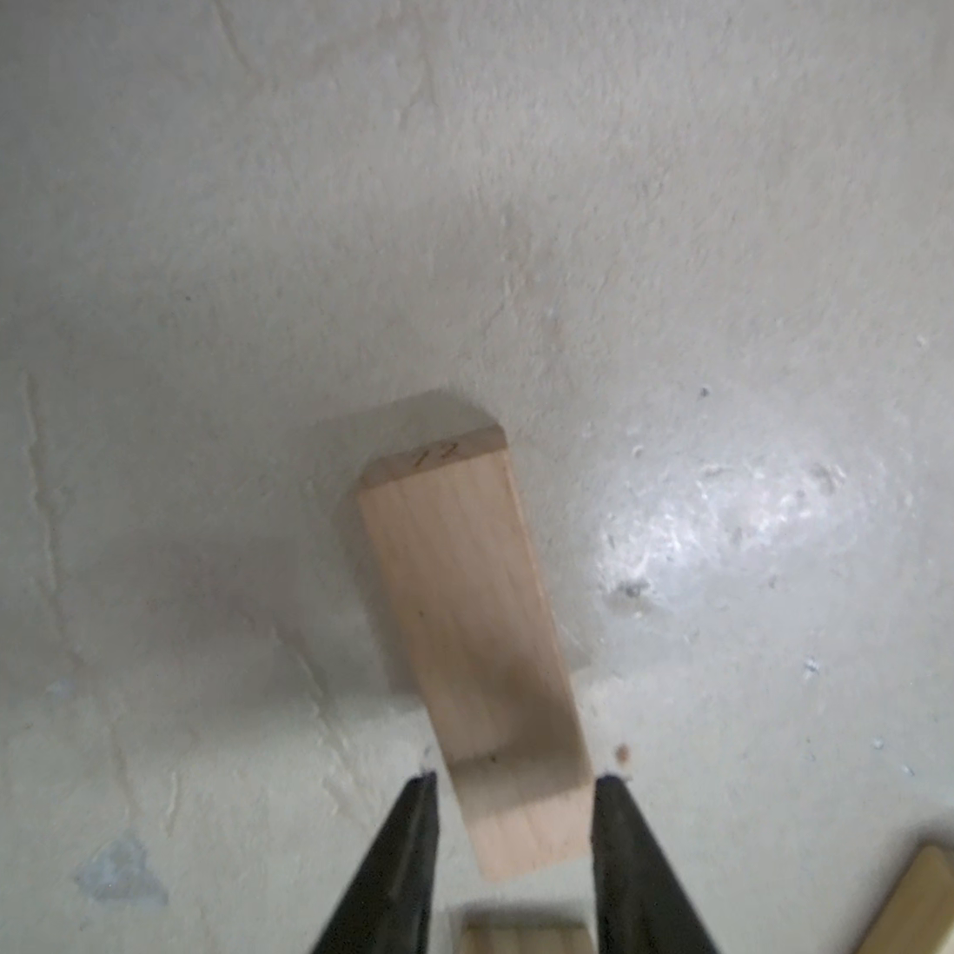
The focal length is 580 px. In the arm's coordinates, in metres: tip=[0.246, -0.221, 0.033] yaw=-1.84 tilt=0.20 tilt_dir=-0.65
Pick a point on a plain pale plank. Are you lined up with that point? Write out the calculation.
Plain pale plank: pixel (465, 620)
Where the gripper would land: (509, 723)
Error right in the image ~ -0.007 m
Error up in the image ~ 0.019 m
Image right, in the arm's axes = (cos(yaw), sin(yaw)) = (cos(-1.84), sin(-1.84)) = (-0.266, -0.964)
Image up, in the arm's axes = (-sin(yaw), cos(yaw)) = (0.964, -0.266)
Move = error right * image right + error up * image up = -0.007 * (-0.266, -0.964) + 0.019 * (0.964, -0.266) = (0.020, 0.002) m
Target = tip + move = (0.246, -0.221) + (0.020, 0.002) = (0.266, -0.219) m
Distance to move = sqrt(0.020**2 + 0.002**2) = 0.02010 m
Lined up (within 0.02 m)? 0.02010 >= 0.02, so no
